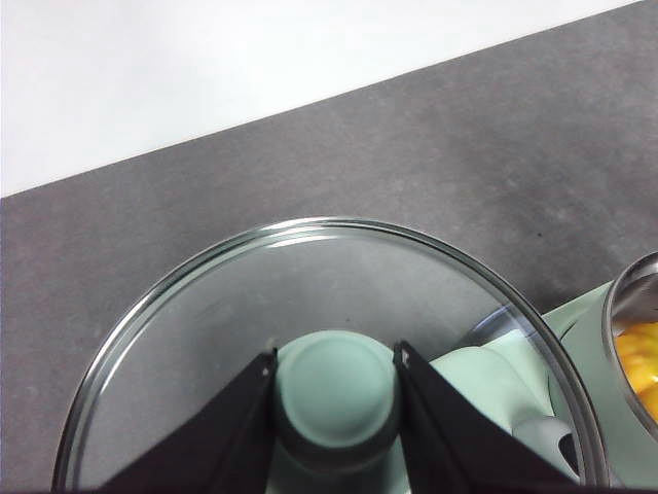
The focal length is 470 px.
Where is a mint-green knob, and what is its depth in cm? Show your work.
Pixel: (336, 393)
Endpoints: (337, 330), (337, 471)
Size in the image = 471 − 330 = 141 px
Physical size ≈ 3.0 cm
Depth = focal length × physical size ÷ size in the image = 470 × 3.0 ÷ 141 = 10.0 cm
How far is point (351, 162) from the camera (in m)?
0.54
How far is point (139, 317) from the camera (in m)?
0.15
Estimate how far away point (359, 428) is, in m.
0.10
